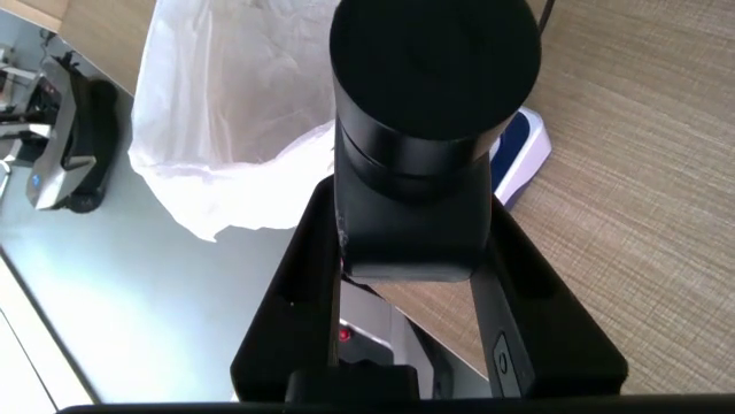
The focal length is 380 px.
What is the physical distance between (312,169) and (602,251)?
206 mm

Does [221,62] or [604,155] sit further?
[221,62]

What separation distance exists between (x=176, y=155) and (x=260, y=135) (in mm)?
80

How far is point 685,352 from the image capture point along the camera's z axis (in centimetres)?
22.3

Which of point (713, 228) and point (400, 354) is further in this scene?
point (400, 354)

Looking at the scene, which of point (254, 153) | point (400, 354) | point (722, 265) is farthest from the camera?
point (400, 354)

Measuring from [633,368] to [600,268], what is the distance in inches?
2.54

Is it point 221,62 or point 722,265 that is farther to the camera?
point 221,62

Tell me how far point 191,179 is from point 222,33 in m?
0.175

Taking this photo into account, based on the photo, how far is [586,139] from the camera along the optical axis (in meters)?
0.254

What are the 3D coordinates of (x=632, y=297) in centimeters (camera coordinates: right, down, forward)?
(16.9, 6.0, 23.6)

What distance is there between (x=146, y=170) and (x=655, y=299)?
0.383m

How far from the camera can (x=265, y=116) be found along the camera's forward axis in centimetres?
37.1

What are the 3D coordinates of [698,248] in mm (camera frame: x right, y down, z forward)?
(200, 28, 223)

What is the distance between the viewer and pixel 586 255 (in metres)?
0.249

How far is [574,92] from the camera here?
261mm

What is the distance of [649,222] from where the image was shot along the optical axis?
234mm

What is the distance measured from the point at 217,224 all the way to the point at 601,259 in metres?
0.277

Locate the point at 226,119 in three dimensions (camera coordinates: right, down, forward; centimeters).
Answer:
(-14.1, -8.4, 37.2)

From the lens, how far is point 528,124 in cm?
22.2

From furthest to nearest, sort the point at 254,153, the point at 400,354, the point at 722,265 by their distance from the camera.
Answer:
the point at 400,354, the point at 254,153, the point at 722,265

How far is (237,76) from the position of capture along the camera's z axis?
0.372m

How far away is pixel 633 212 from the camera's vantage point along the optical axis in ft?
0.782
